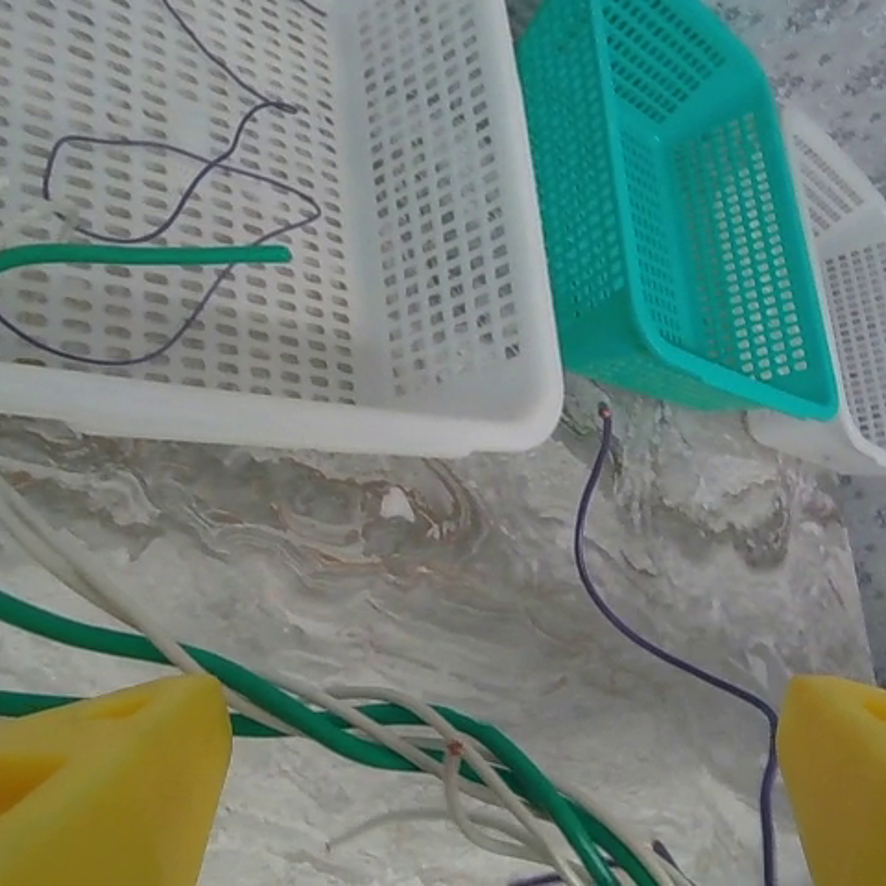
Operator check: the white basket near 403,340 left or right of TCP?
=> left
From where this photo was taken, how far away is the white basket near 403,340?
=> 38.3 cm
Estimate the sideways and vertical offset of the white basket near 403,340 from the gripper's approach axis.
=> left by 5.2 cm, down by 4.4 cm
